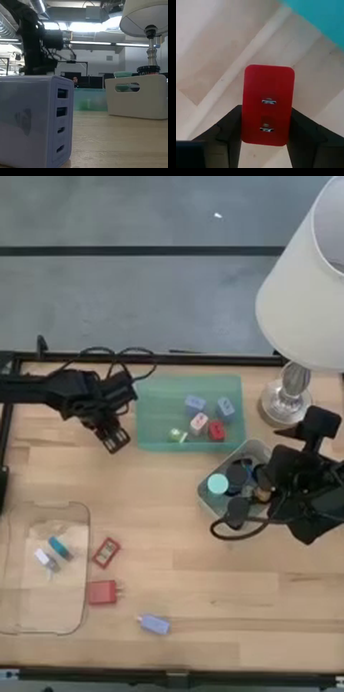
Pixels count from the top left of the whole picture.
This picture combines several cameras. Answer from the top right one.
### Looking at this photo, would you say the red block seen at column 267, row 104 is nearer to the camera than the point at column 194, row 51?
yep

### Estimate how far from the lens the point at column 297, row 87 is.
roughly 0.145 m

### Camera-to-point at column 230, row 124 range?
roughly 0.073 m

